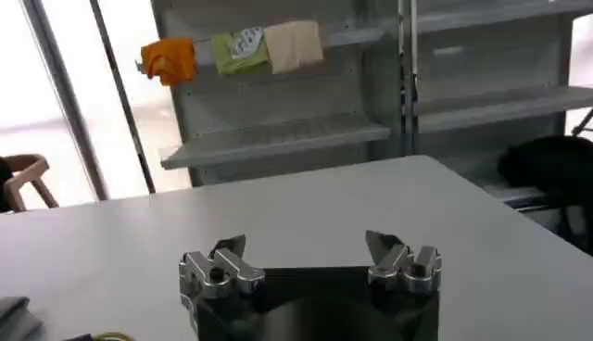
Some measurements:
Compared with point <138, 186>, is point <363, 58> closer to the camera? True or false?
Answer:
True
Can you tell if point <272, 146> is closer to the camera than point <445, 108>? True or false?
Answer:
True
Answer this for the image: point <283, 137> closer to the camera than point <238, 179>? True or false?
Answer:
True
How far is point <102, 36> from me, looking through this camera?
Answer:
~0.97 metres
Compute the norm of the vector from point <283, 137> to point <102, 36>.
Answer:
~0.70 metres
